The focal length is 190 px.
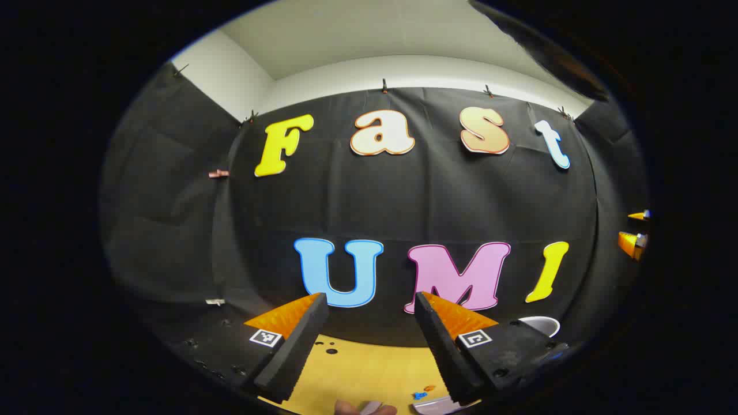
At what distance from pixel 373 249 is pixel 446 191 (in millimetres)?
298

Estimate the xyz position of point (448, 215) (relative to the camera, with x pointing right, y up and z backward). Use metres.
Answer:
(0.236, -0.011, -0.512)

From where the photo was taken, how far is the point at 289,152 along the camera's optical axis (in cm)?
60.9

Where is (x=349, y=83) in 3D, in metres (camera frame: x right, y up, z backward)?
(-0.089, 0.662, -0.641)

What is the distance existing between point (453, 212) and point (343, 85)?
0.77m

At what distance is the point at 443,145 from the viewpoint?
53.1 cm

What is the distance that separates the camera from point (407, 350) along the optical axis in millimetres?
571

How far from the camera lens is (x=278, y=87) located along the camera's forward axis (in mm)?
691

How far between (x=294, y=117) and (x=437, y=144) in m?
0.57

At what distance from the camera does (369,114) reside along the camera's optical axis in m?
0.59

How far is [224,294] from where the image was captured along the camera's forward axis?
0.57m

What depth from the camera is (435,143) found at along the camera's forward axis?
536 millimetres

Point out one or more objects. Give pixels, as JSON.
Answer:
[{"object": "yellow desktop", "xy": [369, 368]}, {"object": "white round bin", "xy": [542, 325]}]

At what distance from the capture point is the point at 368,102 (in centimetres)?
60.9

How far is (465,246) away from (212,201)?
3.333 feet
